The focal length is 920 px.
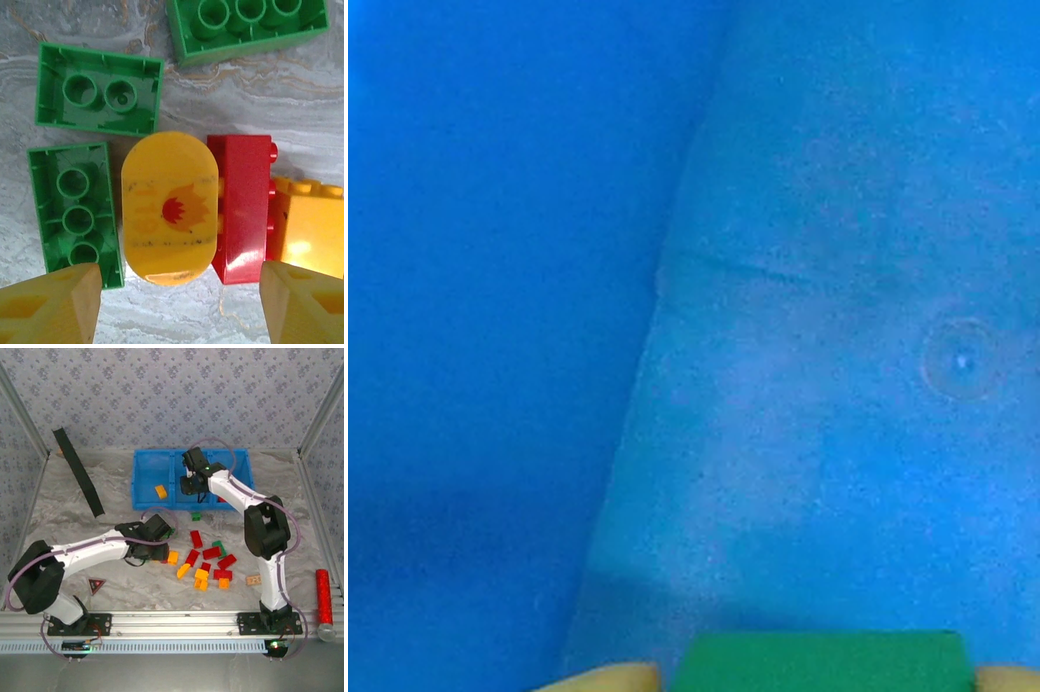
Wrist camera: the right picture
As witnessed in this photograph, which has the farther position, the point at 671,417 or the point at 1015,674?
the point at 671,417

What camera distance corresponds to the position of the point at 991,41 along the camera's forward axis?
182 millimetres

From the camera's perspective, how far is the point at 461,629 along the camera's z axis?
0.136 metres

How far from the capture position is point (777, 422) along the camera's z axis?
0.593ft

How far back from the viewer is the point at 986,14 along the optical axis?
183 millimetres

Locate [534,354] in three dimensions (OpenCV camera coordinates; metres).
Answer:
(-0.023, 0.001, 0.139)

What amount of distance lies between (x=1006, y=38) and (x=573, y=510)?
12.7 cm

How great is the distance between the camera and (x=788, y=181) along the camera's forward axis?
18.6cm

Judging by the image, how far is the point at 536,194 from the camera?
128 mm

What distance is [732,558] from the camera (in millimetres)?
179

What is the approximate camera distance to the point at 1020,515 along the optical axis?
169 mm

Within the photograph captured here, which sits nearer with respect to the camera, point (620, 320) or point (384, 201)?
point (384, 201)

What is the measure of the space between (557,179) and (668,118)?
47mm

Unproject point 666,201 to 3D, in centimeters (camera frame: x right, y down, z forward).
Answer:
(-0.5, -2.9, 18.5)

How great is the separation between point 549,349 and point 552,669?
70 millimetres

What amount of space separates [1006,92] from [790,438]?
83 millimetres

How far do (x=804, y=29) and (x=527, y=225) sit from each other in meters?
0.091

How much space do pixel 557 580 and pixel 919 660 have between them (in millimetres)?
96

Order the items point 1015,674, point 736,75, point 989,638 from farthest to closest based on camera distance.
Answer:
point 736,75
point 989,638
point 1015,674

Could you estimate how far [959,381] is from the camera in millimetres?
175

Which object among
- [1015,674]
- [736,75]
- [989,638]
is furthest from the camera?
[736,75]

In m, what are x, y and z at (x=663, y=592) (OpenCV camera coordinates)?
(-0.006, 0.049, 0.181)

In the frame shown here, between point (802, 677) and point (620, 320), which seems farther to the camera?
point (620, 320)
